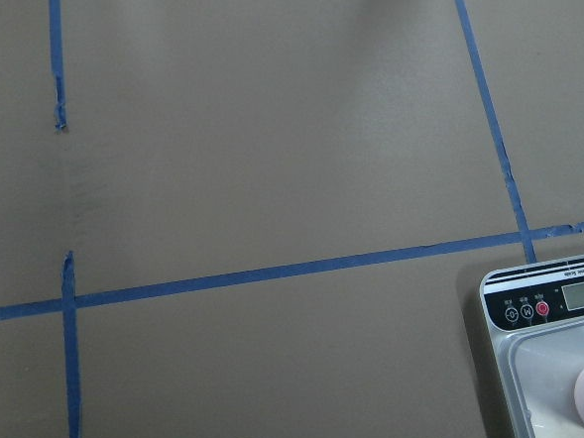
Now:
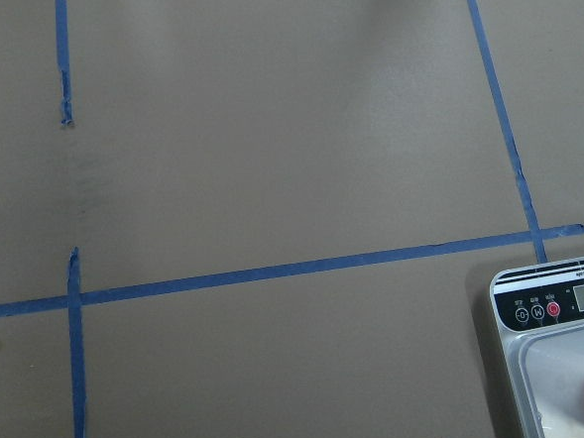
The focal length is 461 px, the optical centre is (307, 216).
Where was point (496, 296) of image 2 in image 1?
[486, 296]
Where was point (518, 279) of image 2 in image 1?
[507, 279]
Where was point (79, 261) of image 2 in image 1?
[74, 264]
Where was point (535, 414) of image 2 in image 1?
[525, 413]
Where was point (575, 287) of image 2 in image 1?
[564, 287]
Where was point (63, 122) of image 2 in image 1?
[58, 127]
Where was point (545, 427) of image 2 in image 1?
[535, 425]
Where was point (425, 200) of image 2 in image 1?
[416, 202]
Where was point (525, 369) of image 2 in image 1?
[515, 368]
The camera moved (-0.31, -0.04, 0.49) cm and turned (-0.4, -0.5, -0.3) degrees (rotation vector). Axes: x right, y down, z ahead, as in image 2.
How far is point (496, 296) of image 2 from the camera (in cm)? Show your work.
Same point in image 1: (486, 296)
Lens distortion: small
With the camera's turn undone = (486, 296) rotated by (0.4, 0.5, 0.3) degrees = (490, 294)
Disparity in x = 490 - 496 = -6 px, too small to triangulate
Depth: about 38.7 cm
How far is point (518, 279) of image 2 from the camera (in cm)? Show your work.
Same point in image 1: (507, 279)
Lens distortion: small
With the camera's turn undone = (507, 279) rotated by (0.4, 0.5, 0.3) degrees = (511, 277)
Disparity in x = 511 - 518 = -7 px, too small to triangulate
Depth: about 39.3 cm
